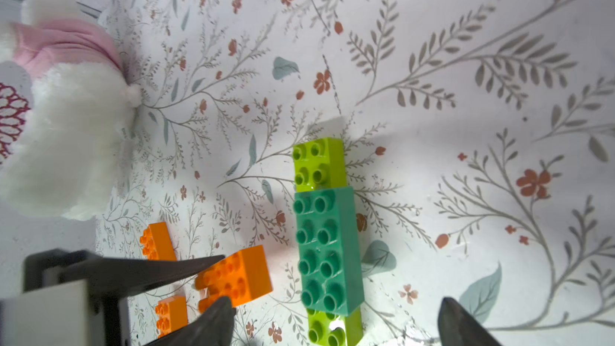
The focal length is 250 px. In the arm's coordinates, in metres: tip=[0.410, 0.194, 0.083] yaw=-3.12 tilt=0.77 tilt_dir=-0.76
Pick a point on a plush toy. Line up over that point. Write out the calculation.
Plush toy: pixel (57, 174)
Going straight down, the gripper lands at: (404, 264)
Error right in the picture: about -0.385 m
Error up in the picture: about 0.054 m
Picture right, in the arm's axes = (cos(yaw), sin(yaw)) = (cos(-3.12), sin(-3.12)) = (-1.000, -0.022)
Picture up, in the arm's axes = (-sin(yaw), cos(yaw)) = (0.022, -1.000)
Move = error right * picture right + error up * picture up = -0.385 * (-1.000, -0.022) + 0.054 * (0.022, -1.000) = (0.386, -0.046) m
New position = tip + move = (0.410, 0.194) + (0.386, -0.046) = (0.796, 0.148) m
Distance to move = sqrt(0.386^2 + (-0.046)^2) = 0.389 m
Already lined up (within 0.02 m)? 0.389 >= 0.02, so no
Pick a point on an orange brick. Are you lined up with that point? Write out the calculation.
Orange brick: pixel (238, 278)
Going straight down, the gripper lands at: (404, 264)
Error right in the picture: about -0.096 m
Error up in the picture: about -0.014 m
Picture right, in the arm's axes = (cos(yaw), sin(yaw)) = (cos(-3.12), sin(-3.12)) = (-1.000, -0.022)
Picture up, in the arm's axes = (-sin(yaw), cos(yaw)) = (0.022, -1.000)
Move = error right * picture right + error up * picture up = -0.096 * (-1.000, -0.022) + (-0.014) * (0.022, -1.000) = (0.096, 0.016) m
New position = tip + move = (0.410, 0.194) + (0.096, 0.016) = (0.506, 0.210) m
Distance to move = sqrt(0.096^2 + 0.016^2) = 0.097 m
Lined up (within 0.02 m)? 0.097 >= 0.02, so no
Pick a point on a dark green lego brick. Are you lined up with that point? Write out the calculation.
Dark green lego brick: pixel (328, 235)
Going straight down, the gripper lands at: (404, 264)
Error right in the picture: about -0.028 m
Error up in the picture: about 0.020 m
Picture right, in the arm's axes = (cos(yaw), sin(yaw)) = (cos(-3.12), sin(-3.12)) = (-1.000, -0.022)
Picture up, in the arm's axes = (-sin(yaw), cos(yaw)) = (0.022, -1.000)
Move = error right * picture right + error up * picture up = -0.028 * (-1.000, -0.022) + 0.020 * (0.022, -1.000) = (0.028, -0.019) m
New position = tip + move = (0.410, 0.194) + (0.028, -0.019) = (0.438, 0.175) m
Distance to move = sqrt(0.028^2 + (-0.019)^2) = 0.034 m
Lined up (within 0.02 m)? 0.034 >= 0.02, so no
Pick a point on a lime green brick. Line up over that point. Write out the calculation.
Lime green brick: pixel (320, 171)
Going straight down, the gripper lands at: (404, 264)
Error right in the picture: about -0.045 m
Error up in the picture: about 0.054 m
Picture right, in the arm's axes = (cos(yaw), sin(yaw)) = (cos(-3.12), sin(-3.12)) = (-1.000, -0.022)
Picture up, in the arm's axes = (-sin(yaw), cos(yaw)) = (0.022, -1.000)
Move = error right * picture right + error up * picture up = -0.045 * (-1.000, -0.022) + 0.054 * (0.022, -1.000) = (0.046, -0.053) m
New position = tip + move = (0.410, 0.194) + (0.046, -0.053) = (0.456, 0.141) m
Distance to move = sqrt(0.046^2 + (-0.053)^2) = 0.070 m
Already lined up (within 0.02 m)? 0.070 >= 0.02, so no
